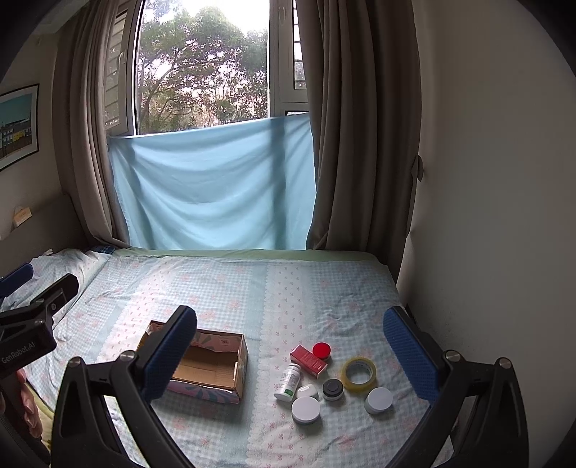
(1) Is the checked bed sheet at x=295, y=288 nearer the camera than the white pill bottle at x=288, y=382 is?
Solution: nope
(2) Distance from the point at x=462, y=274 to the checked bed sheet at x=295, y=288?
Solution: Best guess: 584 mm.
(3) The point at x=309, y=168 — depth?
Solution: I'd estimate 1009 mm.
